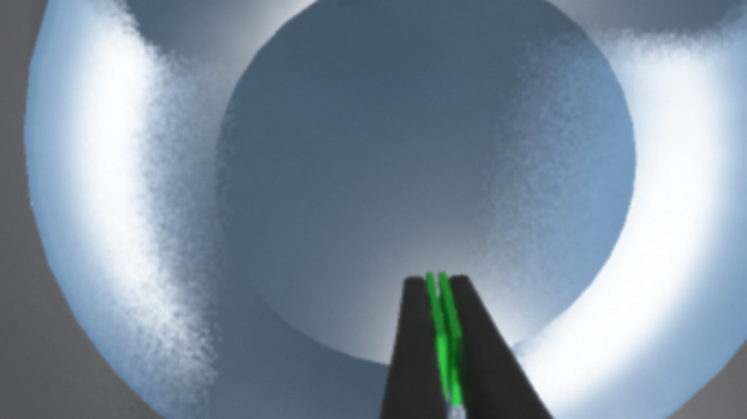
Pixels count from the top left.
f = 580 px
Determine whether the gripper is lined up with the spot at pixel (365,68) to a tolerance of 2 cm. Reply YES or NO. NO.
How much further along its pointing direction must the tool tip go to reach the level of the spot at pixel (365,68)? About 6.7 cm.
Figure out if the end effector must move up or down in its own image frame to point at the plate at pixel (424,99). Up.
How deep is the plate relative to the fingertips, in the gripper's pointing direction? About 6.8 cm.
